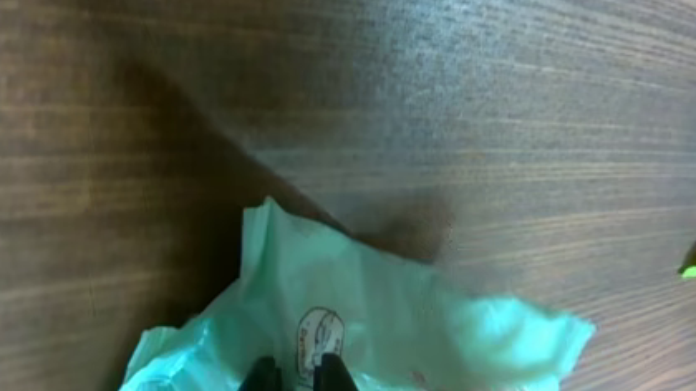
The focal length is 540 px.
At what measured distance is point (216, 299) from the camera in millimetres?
115

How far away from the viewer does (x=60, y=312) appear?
0.099 m

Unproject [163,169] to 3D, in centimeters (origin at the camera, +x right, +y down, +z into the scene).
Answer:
(-3.4, -0.5, 9.7)

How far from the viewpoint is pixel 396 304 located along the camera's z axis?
0.438 feet

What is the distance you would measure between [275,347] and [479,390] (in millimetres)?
62

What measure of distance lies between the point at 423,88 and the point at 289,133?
3.5 centimetres

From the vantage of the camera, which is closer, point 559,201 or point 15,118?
point 15,118

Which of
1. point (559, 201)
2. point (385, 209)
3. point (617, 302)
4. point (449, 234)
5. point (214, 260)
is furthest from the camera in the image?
point (617, 302)

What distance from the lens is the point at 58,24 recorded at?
0.076m

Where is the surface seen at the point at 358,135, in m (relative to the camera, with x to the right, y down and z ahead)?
(0.002, -0.013, 0.120)

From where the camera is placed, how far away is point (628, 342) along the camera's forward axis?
0.991 feet

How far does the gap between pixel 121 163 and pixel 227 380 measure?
4.7 centimetres

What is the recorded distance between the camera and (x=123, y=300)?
106 millimetres

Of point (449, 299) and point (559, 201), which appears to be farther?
point (559, 201)

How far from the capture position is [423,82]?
124mm

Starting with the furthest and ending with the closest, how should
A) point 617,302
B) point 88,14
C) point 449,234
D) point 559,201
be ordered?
1. point 617,302
2. point 559,201
3. point 449,234
4. point 88,14

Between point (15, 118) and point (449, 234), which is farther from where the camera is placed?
point (449, 234)

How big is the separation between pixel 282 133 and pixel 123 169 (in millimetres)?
32

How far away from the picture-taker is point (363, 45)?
110mm

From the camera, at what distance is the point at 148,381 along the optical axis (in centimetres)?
10.9

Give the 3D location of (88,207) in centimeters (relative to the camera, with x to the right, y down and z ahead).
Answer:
(-4.6, 0.2, 9.2)

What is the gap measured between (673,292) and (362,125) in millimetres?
260
